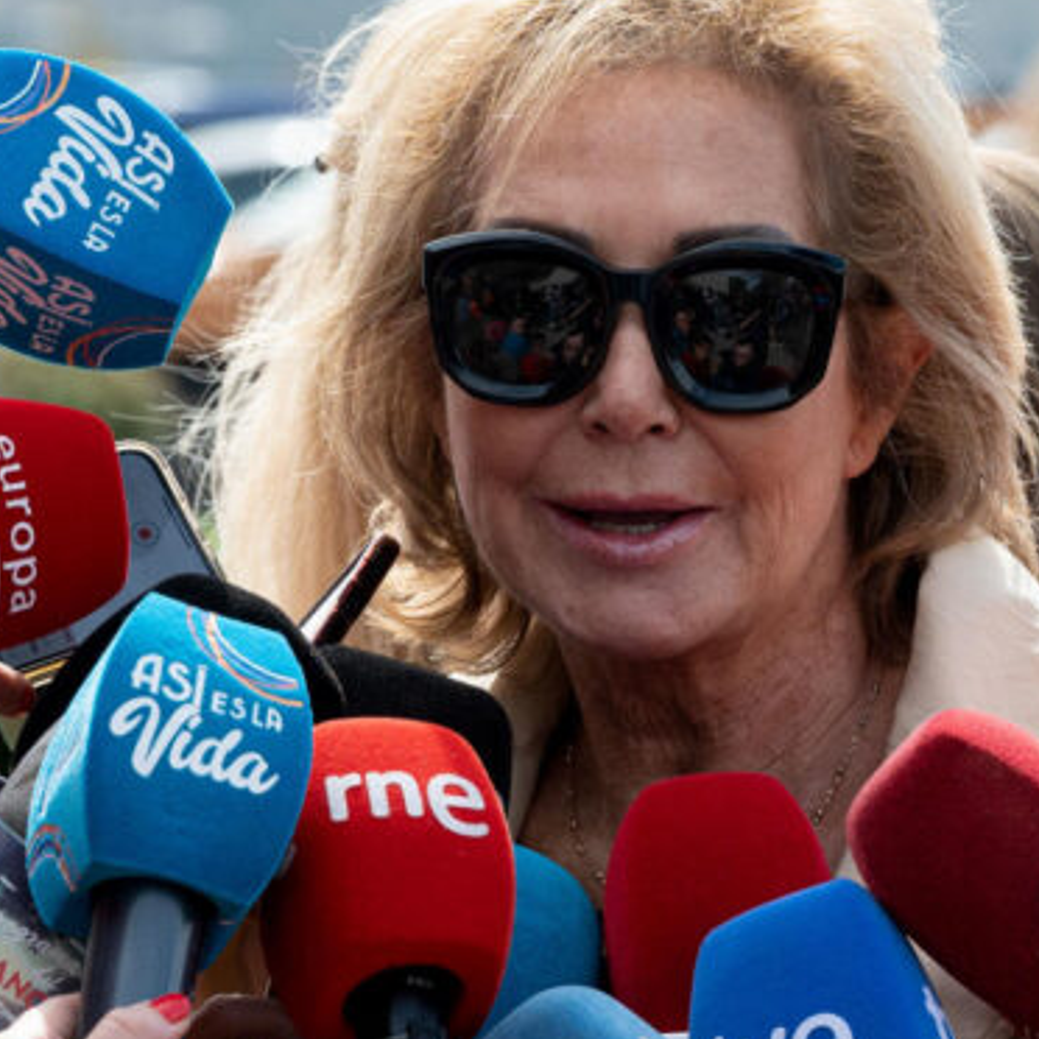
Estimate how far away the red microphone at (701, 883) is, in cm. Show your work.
Edges: (793, 797), (609, 991)
True span parallel to the image plane ~ 19.8 cm
Span in the image = sqrt((793 - 609)**2 + (991 - 797)**2) = 267 px
Focal length ~ 2850 px
Distance from the camera = focal length * true span / span in the image = 2850 * 19.8 / 267 = 211.3 cm
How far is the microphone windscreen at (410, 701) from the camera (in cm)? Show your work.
Edges: (327, 660), (512, 752)
True span parallel to the image plane ~ 17.0 cm
Span in the image = sqrt((512 - 327)**2 + (752 - 660)**2) = 207 px
Distance from the camera = focal length * true span / span in the image = 2850 * 17.0 / 207 = 234.1 cm
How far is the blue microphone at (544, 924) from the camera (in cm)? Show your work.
Edges: (516, 845), (491, 1024)
True span parallel to the image plane ~ 14.0 cm
Span in the image = sqrt((516 - 491)**2 + (1024 - 845)**2) = 181 px
Distance from the camera = focal length * true span / span in the image = 2850 * 14.0 / 181 = 220.4 cm
